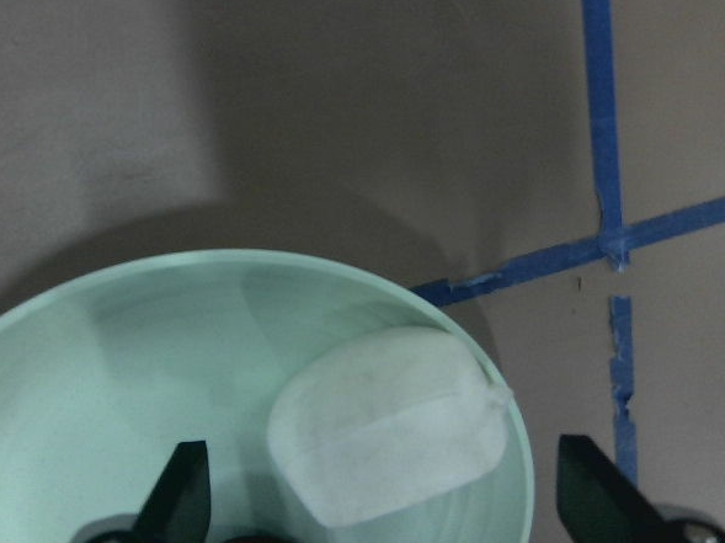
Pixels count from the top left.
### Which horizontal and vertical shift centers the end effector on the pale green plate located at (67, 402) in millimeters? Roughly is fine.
Move the gripper 91 millimetres left and 12 millimetres up.

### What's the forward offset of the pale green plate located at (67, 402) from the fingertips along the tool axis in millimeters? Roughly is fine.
The pale green plate located at (67, 402): 8 millimetres.

